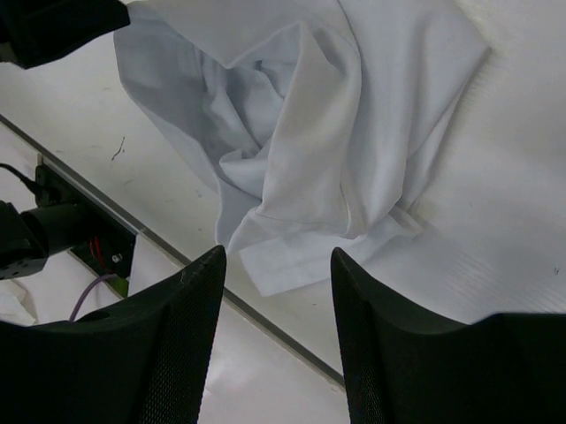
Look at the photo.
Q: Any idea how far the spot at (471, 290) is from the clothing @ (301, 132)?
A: 17.8 cm
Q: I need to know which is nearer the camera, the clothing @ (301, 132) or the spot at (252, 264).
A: The clothing @ (301, 132)
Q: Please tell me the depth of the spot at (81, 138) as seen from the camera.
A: 42.9 cm
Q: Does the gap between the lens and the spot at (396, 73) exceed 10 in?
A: No
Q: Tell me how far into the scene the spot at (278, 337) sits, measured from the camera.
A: 36.4 cm
